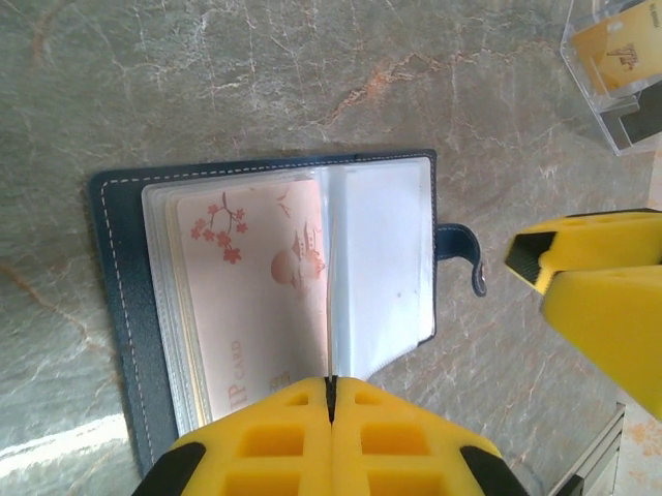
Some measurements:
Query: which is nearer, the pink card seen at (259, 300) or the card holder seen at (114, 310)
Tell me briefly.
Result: Going with the card holder.
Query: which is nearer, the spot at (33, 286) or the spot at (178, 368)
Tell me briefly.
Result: Going with the spot at (33, 286).
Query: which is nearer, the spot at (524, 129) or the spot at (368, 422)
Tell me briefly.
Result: Going with the spot at (368, 422).
